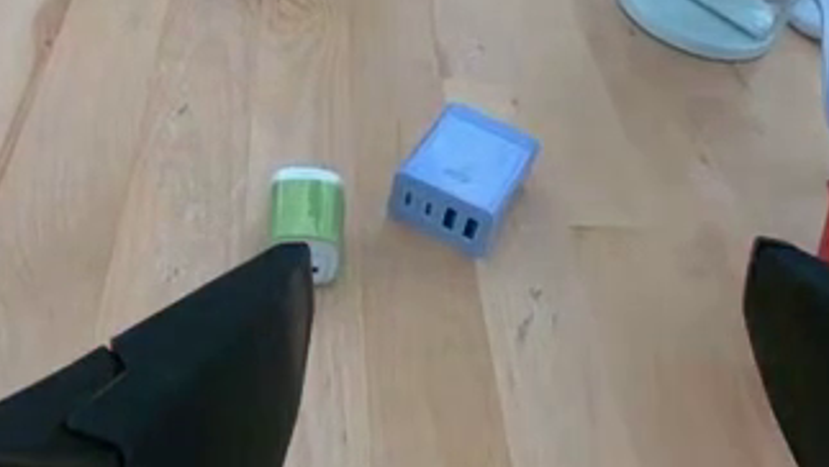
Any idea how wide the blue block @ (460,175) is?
Probably around 4 cm.

